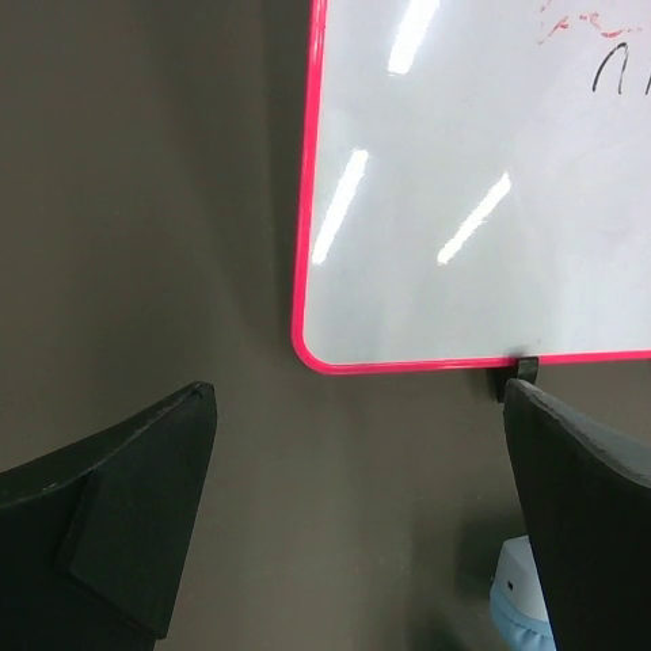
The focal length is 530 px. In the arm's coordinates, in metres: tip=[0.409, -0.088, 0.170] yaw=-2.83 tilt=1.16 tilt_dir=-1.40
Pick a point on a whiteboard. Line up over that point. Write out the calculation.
Whiteboard: at (541, 179)
Where the gripper would land: (283, 431)
Offset right in the picture ≈ 0.108 m
Offset up in the picture ≈ 0.114 m
Picture right, in the arm's axes = (cos(yaw), sin(yaw)) = (cos(-2.83), sin(-2.83)) = (-0.952, -0.307)
Picture up, in the arm's axes = (-sin(yaw), cos(yaw)) = (0.307, -0.952)
Move = offset right * picture right + offset up * picture up = 0.108 * (-0.952, -0.307) + 0.114 * (0.307, -0.952) = (-0.068, -0.142) m
New position = tip + move = (0.409, -0.088) + (-0.068, -0.142) = (0.341, -0.230) m
Distance to move = sqrt((-0.068)^2 + (-0.142)^2) = 0.157 m
Lined up before moving (within 0.02 m)? 0.157 >= 0.02, so no
